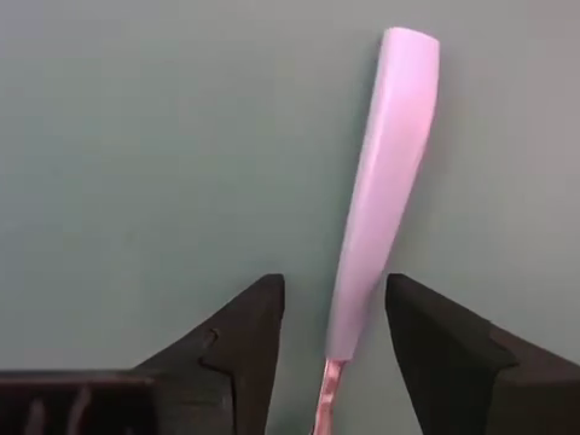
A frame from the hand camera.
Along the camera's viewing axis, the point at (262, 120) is 10 cm out.
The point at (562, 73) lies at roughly 11 cm from the camera.
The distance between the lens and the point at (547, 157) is 12 cm.
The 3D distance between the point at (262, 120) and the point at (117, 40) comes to 4 cm.
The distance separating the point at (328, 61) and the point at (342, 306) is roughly 7 cm.
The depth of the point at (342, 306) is 11 cm.
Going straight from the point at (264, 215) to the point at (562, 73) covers 9 cm.
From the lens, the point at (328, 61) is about 10 cm away.
